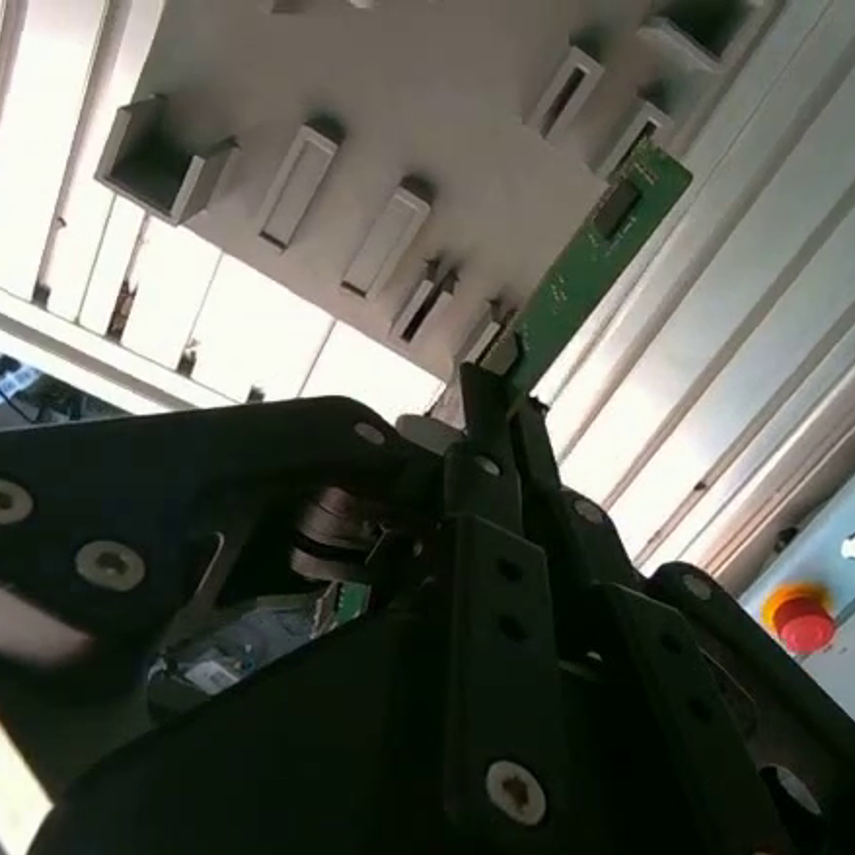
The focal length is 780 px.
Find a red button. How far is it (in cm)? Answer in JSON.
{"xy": [805, 628], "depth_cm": 39.7}
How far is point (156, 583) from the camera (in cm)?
7.6
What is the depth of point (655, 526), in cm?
44.3
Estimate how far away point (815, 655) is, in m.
0.44
